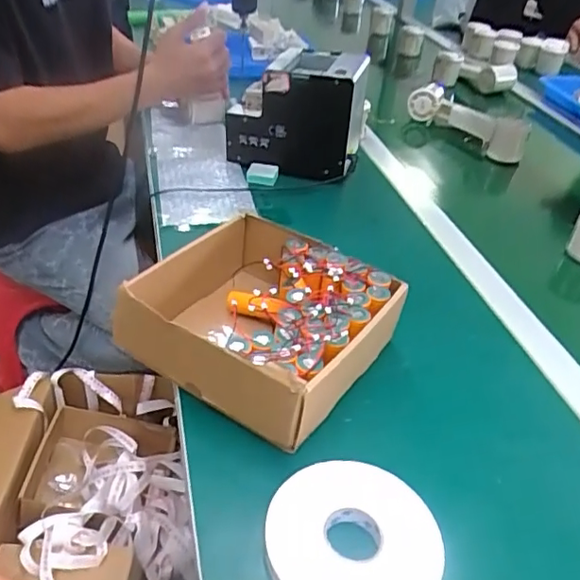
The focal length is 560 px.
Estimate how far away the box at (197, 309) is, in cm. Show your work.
Endpoints: (122, 285), (331, 411)
Real size ≈ 22.9 cm
Apparent size = √((331 - 122)² + (411 - 285)²) = 244 px
Depth = focal length × real size / apparent size = 560 × 22.9 / 244 = 52.6 cm
